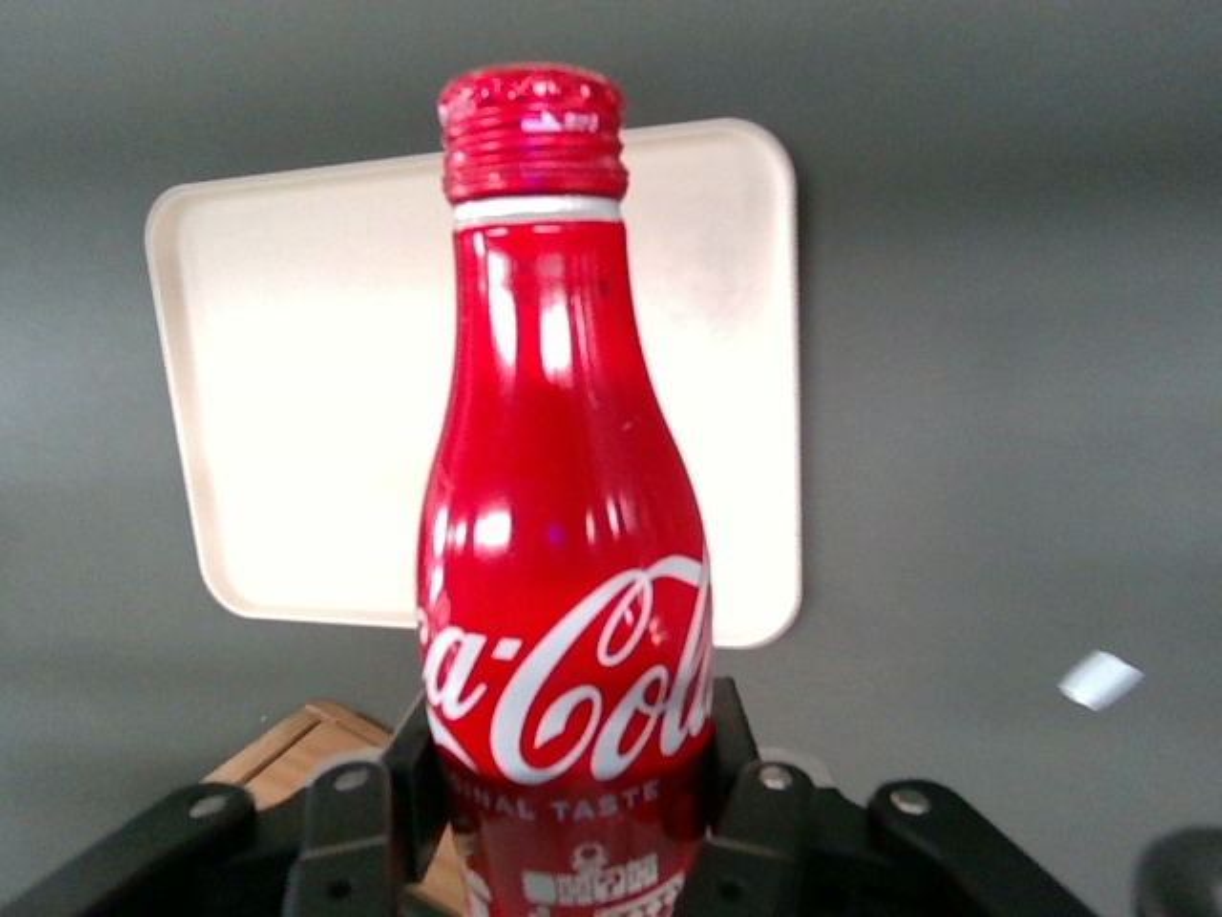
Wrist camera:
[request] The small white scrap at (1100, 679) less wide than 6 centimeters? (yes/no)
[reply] Yes
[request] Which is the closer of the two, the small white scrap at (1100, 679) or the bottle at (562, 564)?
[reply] The bottle
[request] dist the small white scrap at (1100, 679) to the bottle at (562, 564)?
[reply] 369 millimeters
